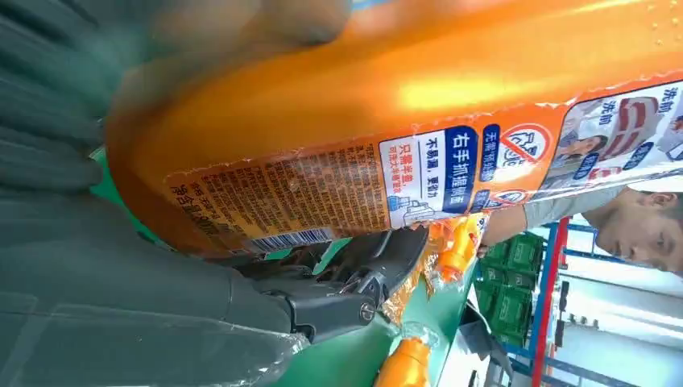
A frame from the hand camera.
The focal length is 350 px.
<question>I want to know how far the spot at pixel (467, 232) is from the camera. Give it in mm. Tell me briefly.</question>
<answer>Around 585 mm.</answer>
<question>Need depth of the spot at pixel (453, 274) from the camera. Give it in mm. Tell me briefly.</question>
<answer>The spot at pixel (453, 274) sits about 582 mm away.</answer>
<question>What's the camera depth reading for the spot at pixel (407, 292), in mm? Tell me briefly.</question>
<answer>I'd say 553 mm.</answer>
